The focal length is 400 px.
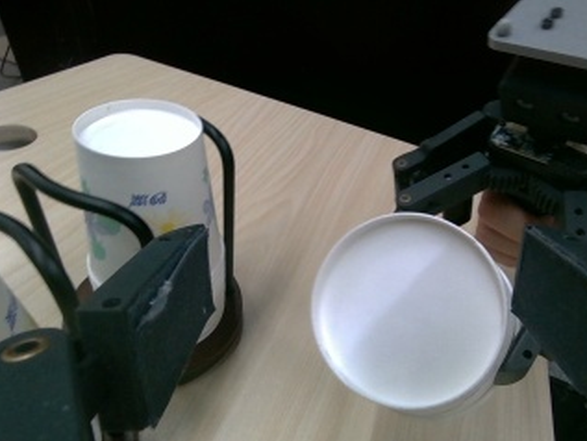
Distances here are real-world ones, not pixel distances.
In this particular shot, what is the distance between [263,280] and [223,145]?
129 millimetres

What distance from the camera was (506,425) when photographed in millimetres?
242

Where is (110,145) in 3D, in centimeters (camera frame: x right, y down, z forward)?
(-7.5, -3.1, 17.1)

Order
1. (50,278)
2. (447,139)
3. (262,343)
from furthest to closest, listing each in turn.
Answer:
(262,343), (447,139), (50,278)

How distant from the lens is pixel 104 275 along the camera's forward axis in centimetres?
20.4

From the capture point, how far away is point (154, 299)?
0.072 metres

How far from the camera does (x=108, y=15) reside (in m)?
1.270

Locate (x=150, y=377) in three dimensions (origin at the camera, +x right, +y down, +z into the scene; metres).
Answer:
(-0.024, 0.026, 0.069)

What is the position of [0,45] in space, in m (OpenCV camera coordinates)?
(-1.283, -0.771, 1.865)

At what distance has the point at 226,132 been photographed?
1.538 ft

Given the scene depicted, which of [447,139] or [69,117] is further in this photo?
[69,117]

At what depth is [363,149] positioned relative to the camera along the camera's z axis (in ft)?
1.586

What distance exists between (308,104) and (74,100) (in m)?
0.656

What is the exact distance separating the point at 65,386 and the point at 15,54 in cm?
153.5

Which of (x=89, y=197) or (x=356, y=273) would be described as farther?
(x=89, y=197)

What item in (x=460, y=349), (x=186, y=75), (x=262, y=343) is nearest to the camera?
(x=460, y=349)

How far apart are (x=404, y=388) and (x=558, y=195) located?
12.2 cm

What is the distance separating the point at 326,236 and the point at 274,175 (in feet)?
0.323

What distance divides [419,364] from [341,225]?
268 mm

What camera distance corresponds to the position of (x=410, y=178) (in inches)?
7.87

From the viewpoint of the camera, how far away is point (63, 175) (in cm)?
37.3

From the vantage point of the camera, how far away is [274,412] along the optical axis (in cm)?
23.4
